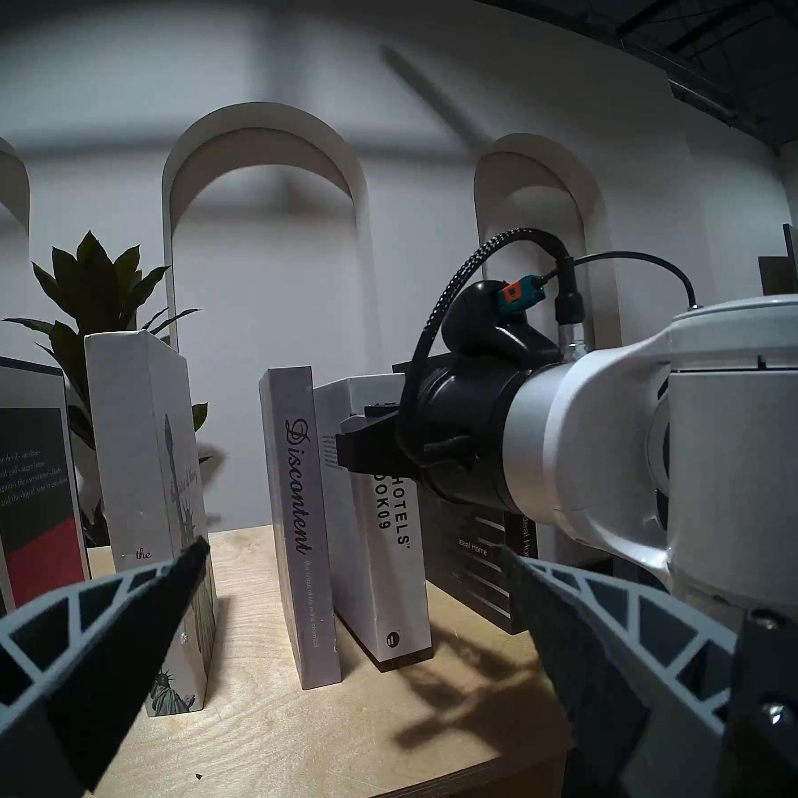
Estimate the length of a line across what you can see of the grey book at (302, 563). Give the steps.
Actual span: about 23.9 cm
Opposite edges: (284, 367), (314, 687)
Span in the image = sqrt((314 - 284)^2 + (687 - 367)^2) = 321 px
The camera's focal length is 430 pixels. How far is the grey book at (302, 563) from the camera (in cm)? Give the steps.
Depth = focal length * actual span / span in the image = 430 * 23.9 / 321 = 32.0 cm
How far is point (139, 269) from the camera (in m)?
1.486
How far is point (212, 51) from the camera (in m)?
1.495
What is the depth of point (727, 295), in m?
2.598
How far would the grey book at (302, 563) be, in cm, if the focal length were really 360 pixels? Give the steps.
Depth = focal length * actual span / span in the image = 360 * 23.9 / 321 = 26.8 cm
